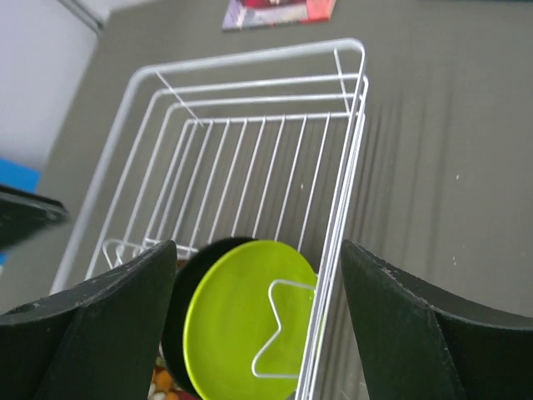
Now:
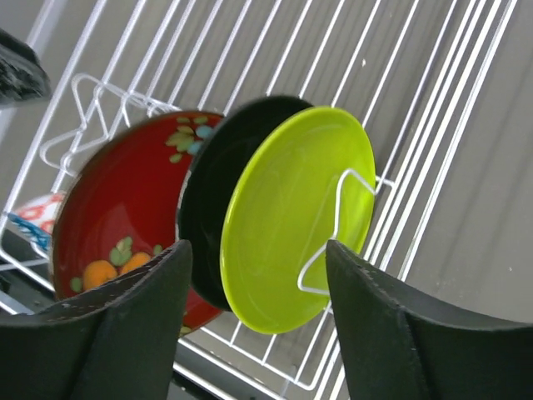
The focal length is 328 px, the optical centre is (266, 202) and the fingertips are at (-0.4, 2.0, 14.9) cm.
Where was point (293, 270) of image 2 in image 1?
[250, 359]
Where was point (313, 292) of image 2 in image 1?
[272, 376]
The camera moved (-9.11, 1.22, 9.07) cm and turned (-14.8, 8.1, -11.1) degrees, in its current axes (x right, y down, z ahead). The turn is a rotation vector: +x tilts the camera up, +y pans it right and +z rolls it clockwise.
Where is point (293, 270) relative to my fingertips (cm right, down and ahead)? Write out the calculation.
In image 1: (250, 359)
Lens distortion: small
Corrected for the turn = (250, 359) rotated by (14.8, -8.1, 11.1) degrees = (186, 257)
Disparity in x = 186 - 293 = -107 px
Pixels from centre = 186 - 266 = -80 px
Depth = (focal length * move right - pixels from centre * move ahead) / disparity = (328 * (-9.11) - (-80) * 9.07) / (-107) = (-2988.08 - (-725.6)) / (-107) = -2262.48 / (-107) = 21.1 cm
Right of the camera = (x - centre x) * depth / focal length = (293 - 266) * 21.1 / 328 = 1.7 cm
Down from the camera = (y - centre y) * depth / focal length = (270 - 202) * 21.1 / 328 = 4.4 cm
Offset = (right, down, depth) - fingertips = (1.7, 4.4, 21.1) - (-0.4, 2.0, 14.9) = (2.1, 2.4, 6.2) cm
If I closed now, would that point be between the fingertips? no
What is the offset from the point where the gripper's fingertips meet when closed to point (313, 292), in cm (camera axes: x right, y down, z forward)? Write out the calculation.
In image 1: (272, 376)
Lens distortion: small
Corrected for the turn = (272, 376) rotated by (14.8, -8.1, 11.1) degrees = (204, 274)
Disparity in x = 204 - 313 = -109 px
Pixels from centre = 204 - 266 = -62 px
Depth = (focal length * move right - pixels from centre * move ahead) / disparity = (328 * (-9.11) - (-62) * 9.07) / (-109) = (-2988.08 - (-562.34)) / (-109) = -2425.74 / (-109) = 22.3 cm
Right of the camera = (x - centre x) * depth / focal length = (313 - 266) * 22.3 / 328 = 3.2 cm
Down from the camera = (y - centre y) * depth / focal length = (292 - 202) * 22.3 / 328 = 6.1 cm
Offset = (right, down, depth) - fingertips = (3.2, 6.1, 22.3) - (-0.4, 2.0, 14.9) = (3.6, 4.1, 7.4) cm
If I closed now, would that point be between the fingertips? no
